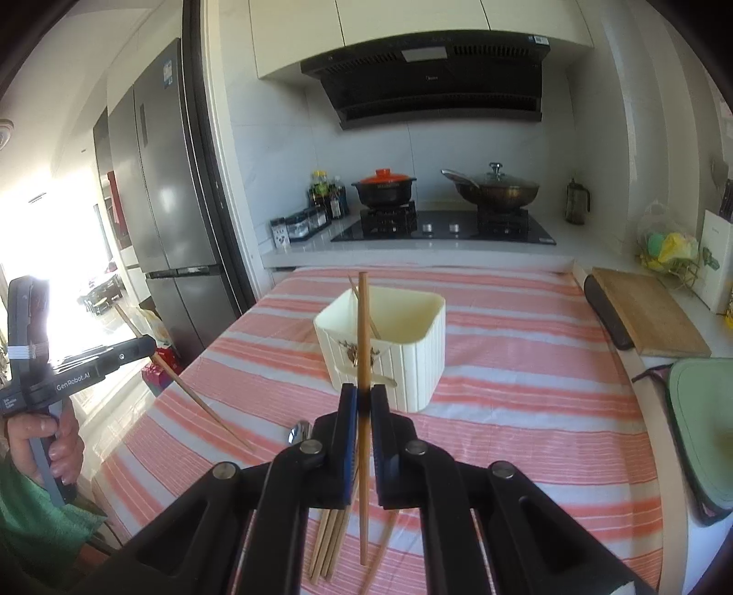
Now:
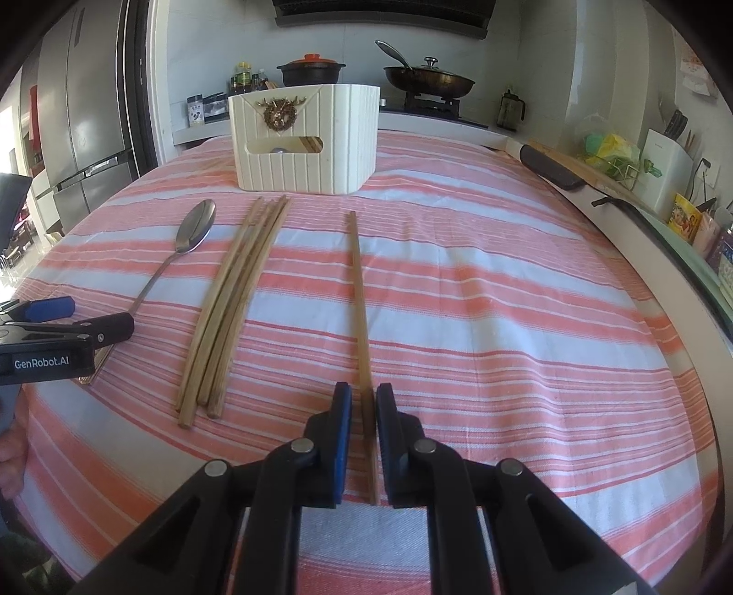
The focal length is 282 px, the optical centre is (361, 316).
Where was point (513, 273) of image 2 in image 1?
hidden
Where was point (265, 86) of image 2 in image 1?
[343, 195]
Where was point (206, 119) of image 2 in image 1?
[292, 241]
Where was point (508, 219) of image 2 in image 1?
[544, 426]
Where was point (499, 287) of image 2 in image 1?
hidden
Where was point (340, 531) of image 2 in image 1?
out of view
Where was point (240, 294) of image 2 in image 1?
[342, 517]
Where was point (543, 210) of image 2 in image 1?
[587, 390]
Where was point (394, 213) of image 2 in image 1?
[450, 439]
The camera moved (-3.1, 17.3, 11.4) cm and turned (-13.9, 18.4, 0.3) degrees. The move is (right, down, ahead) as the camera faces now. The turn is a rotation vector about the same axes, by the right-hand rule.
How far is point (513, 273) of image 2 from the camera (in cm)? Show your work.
Same point in image 1: hidden, so can't triangulate
Estimated depth ~ 20.2 cm
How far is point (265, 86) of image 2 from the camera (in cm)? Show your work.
Same point in image 1: (343, 195)
Lens distortion: too large to triangulate
Estimated depth ~ 88.4 cm
